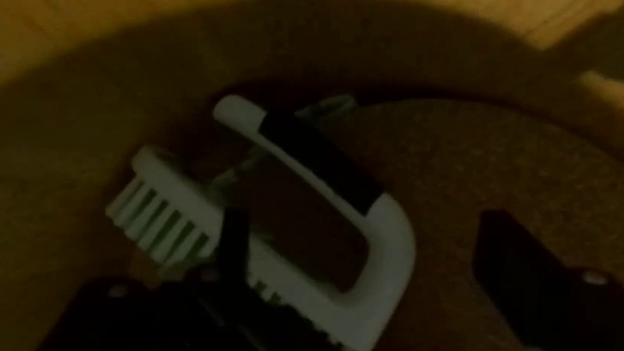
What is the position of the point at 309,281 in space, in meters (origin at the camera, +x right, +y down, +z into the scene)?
(-0.001, 0.033, 0.176)

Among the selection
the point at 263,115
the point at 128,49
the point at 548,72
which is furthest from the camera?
the point at 263,115

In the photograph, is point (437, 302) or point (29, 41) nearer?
point (29, 41)

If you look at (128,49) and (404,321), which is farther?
(404,321)

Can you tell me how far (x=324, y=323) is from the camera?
173mm

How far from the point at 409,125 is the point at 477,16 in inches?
1.97

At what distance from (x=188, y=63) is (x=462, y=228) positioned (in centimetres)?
10.3

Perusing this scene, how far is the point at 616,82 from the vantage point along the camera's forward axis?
0.16 m

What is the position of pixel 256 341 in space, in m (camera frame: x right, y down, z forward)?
(-0.009, 0.028, 0.092)

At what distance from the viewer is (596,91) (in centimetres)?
16.3

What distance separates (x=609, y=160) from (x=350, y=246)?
0.272ft

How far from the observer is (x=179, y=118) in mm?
193

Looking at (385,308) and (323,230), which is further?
(323,230)

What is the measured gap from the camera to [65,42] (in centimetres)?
12.7

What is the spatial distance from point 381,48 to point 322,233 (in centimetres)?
6.6

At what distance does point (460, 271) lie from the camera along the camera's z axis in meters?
0.19

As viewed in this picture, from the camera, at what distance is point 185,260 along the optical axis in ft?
0.59

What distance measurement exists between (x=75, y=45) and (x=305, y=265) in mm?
103

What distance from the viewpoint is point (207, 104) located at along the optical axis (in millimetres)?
194

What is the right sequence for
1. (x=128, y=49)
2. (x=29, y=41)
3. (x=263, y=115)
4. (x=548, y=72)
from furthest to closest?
(x=263, y=115)
(x=548, y=72)
(x=128, y=49)
(x=29, y=41)

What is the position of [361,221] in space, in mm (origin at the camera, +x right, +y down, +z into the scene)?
(16, 15, 179)

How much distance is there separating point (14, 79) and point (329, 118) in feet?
0.35

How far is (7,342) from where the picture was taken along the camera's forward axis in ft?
0.57
